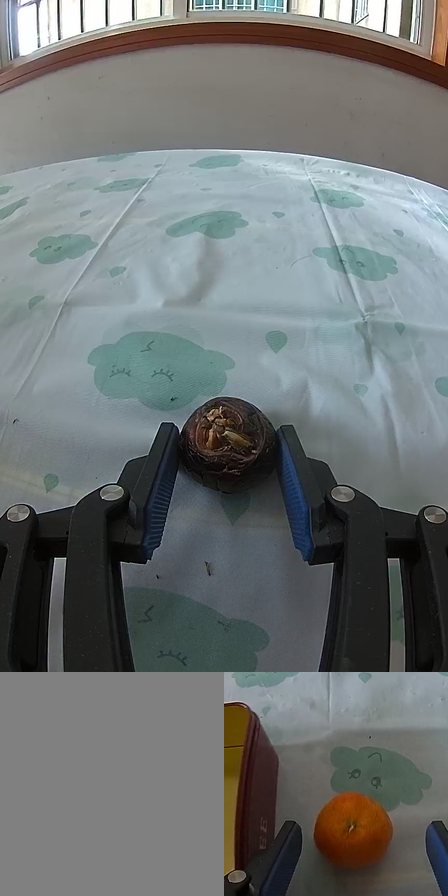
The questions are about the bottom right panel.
Width across the mandarin orange @ (352, 835), please. Tell me briefly.
Answer: In reality, the mandarin orange @ (352, 835) is 39 mm wide.
